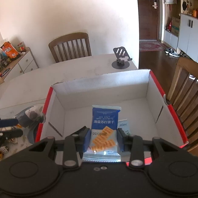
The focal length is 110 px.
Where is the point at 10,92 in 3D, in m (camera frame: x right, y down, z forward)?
(-0.571, -0.051, 0.561)

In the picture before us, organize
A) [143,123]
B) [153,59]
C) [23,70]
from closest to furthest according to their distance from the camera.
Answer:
[143,123]
[23,70]
[153,59]

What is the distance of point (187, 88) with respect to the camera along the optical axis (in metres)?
1.238

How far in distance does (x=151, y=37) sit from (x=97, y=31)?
87.97 inches

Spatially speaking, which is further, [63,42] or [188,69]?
[63,42]

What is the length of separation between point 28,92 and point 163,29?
10.176 ft

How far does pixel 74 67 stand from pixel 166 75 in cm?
156.3

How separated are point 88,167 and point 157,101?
0.825 ft

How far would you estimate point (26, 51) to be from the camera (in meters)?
1.089

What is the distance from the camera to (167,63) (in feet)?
5.762

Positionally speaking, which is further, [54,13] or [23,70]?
[23,70]

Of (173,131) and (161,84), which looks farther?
(161,84)

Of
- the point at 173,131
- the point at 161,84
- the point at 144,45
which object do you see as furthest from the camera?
the point at 144,45

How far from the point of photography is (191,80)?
1334 millimetres

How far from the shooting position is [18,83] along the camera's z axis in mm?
600

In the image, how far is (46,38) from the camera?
1.070 meters

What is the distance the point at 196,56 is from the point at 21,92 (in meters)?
2.428

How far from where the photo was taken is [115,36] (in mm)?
1122

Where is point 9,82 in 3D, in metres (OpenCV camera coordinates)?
(-0.696, -0.138, 0.666)

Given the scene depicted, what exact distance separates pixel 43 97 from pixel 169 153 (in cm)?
49.0

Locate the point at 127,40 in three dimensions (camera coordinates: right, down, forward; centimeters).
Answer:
(31.4, -67.6, 114.8)

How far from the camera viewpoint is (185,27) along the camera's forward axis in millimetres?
1320

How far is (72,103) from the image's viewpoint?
351 millimetres
